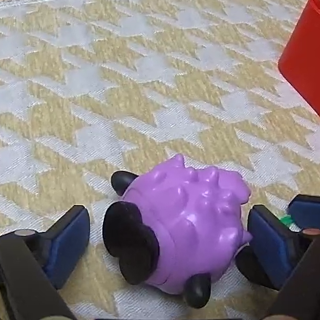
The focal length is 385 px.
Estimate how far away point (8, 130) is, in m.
0.190
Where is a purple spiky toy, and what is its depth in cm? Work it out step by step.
Location: (187, 220)
Opposite edges: (108, 207), (241, 247)
Apparent size = sqrt((241 - 108)**2 + (247 - 207)**2) = 139 px
Physical size ~ 5.1 cm
Depth = focal length * physical size / apparent size = 385 * 5.1 / 139 = 14.1 cm
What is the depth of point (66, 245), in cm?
12.0
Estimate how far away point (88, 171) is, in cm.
18.5
